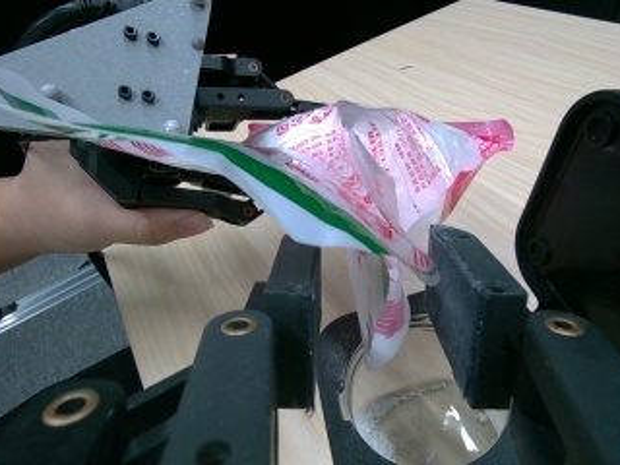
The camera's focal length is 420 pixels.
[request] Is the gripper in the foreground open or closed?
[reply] The gripper in the foreground is open.
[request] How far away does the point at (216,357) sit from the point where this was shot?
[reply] 63mm.
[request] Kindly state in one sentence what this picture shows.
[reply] The picture shows a printed plastic packet being held over a clear round container on a wooden-looking table, viewed from behind a pair of dark gripper jaws.
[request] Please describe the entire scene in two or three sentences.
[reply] A crumpled plastic packet in white, pink and green is held by a second black gripper, with a person's hand beside it, above a light wood-grain table. In the foreground, two dark gripper jaws extend into view, with a clear, round glass container beneath the packet. A grey floor is visible at the lower left, and the background is dark.
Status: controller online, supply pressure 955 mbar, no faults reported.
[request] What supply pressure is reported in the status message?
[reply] The reported supply pressure is 955 mbar.
